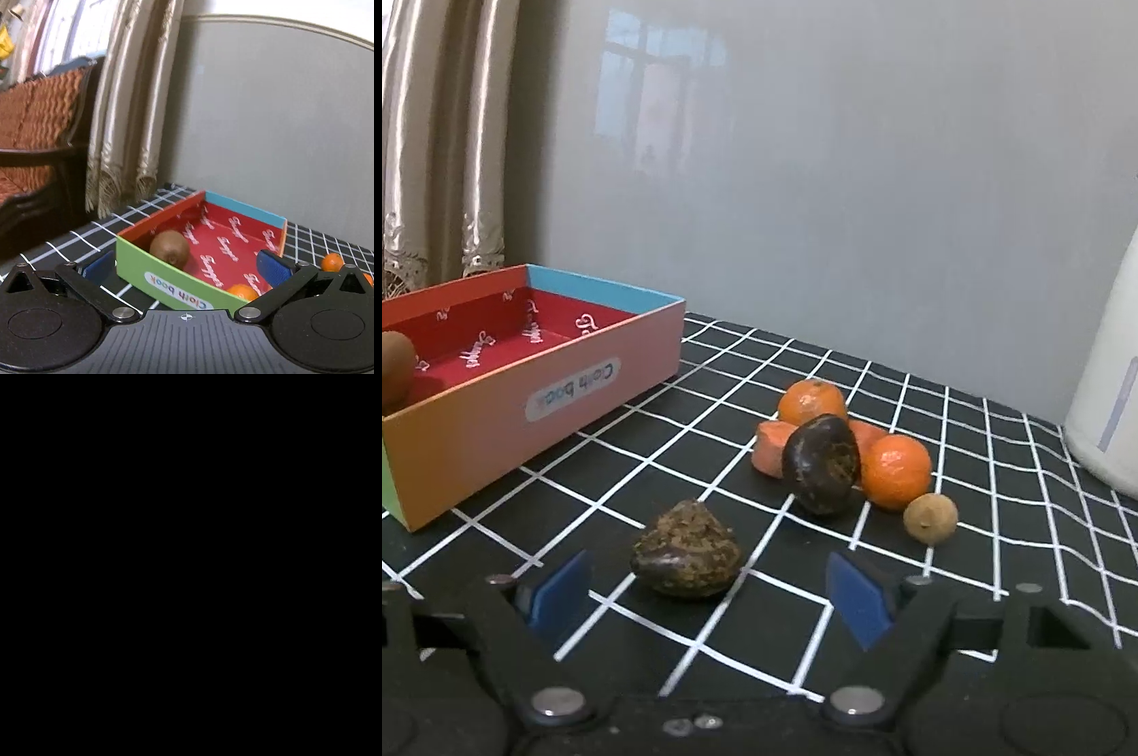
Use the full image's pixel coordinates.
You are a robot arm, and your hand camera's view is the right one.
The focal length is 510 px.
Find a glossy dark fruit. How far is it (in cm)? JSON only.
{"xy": [822, 462], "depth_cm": 23.7}
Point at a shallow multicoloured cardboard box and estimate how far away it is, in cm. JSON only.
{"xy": [531, 410], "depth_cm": 23.9}
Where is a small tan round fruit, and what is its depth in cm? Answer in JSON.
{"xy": [929, 517], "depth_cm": 22.4}
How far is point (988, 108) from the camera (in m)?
0.340
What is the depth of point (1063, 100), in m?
0.300
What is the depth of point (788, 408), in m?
0.295
